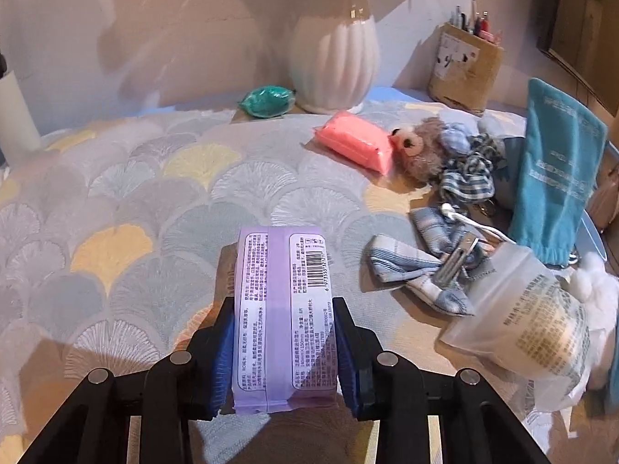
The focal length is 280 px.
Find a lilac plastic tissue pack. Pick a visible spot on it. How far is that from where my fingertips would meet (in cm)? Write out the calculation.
Where the fingertips would meet: at (281, 305), depth ≈ 13.1 cm
Lilac plastic tissue pack: at (284, 363), depth ≈ 8.7 cm
Ahead = object depth − fingertip depth = 8.7 − 13.1 = -4.4 cm
Right of the fingertips ≈ 0.1 cm
Down from the fingertips ≈ 0.9 cm
Distance = √(ahead² + right² + down²) = √((-4.4)² + 0.1² + 0.9²) = 4.5 cm
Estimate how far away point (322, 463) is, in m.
0.084
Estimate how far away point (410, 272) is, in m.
0.135
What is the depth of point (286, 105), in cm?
23.1
